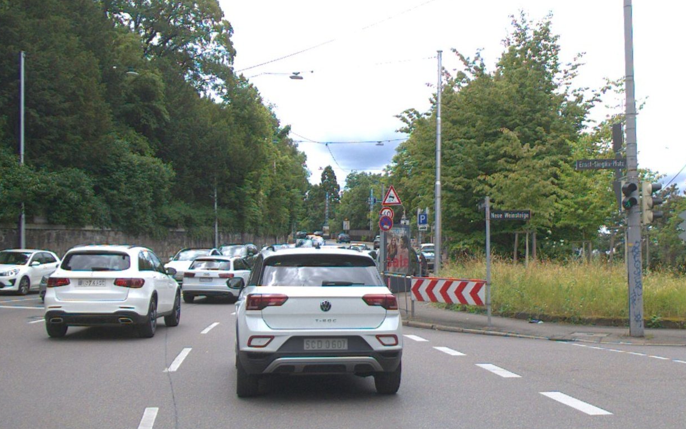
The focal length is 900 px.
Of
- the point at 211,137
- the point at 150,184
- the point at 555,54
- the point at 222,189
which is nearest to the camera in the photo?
the point at 555,54

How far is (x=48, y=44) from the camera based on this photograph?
40.9 meters

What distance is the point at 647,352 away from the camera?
14682 mm

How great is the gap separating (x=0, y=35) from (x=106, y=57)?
11920 mm

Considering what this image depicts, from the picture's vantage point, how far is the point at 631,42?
1859 centimetres

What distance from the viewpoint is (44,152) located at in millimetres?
41132

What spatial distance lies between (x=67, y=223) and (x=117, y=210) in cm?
435

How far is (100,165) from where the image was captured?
154 feet

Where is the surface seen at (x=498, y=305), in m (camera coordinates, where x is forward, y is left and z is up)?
(22.18, -3.87, -2.16)

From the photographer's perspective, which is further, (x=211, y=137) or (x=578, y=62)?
(x=211, y=137)

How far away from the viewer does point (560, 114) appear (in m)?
39.8

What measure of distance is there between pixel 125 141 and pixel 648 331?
3349 cm

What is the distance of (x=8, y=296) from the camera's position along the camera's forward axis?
2999 centimetres

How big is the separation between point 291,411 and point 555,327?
1216 cm

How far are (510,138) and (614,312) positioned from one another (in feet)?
57.2

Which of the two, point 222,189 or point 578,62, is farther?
point 222,189

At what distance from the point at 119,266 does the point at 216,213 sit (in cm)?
4579

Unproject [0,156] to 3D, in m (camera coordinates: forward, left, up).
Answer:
(35.91, 13.08, 2.10)

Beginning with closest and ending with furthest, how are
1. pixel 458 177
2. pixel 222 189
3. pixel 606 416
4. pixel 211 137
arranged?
1. pixel 606 416
2. pixel 458 177
3. pixel 211 137
4. pixel 222 189

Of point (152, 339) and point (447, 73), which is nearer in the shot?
point (152, 339)

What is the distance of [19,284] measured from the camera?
30.7m

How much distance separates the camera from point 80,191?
41.6m

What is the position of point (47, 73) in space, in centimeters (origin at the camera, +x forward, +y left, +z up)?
(3957, 1244, 567)
